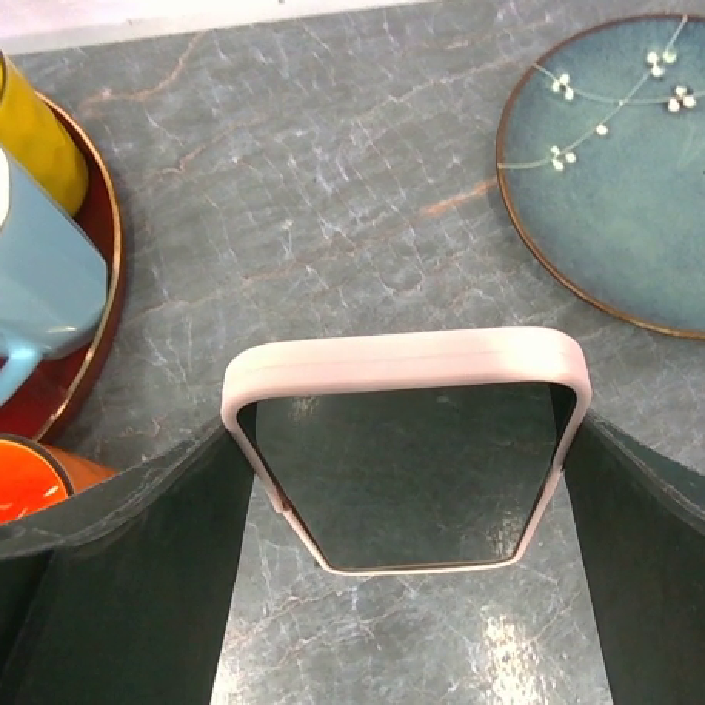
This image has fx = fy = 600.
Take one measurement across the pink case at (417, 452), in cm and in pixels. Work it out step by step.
True span ≈ 7.0 cm
Endpoints: (251, 462), (568, 444)
Span in the image = √((568 - 251)² + (462 - 444)²) = 318 px
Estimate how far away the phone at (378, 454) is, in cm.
13.4
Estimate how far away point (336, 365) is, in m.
0.108
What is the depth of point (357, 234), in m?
0.352
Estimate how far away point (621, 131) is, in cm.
36.3
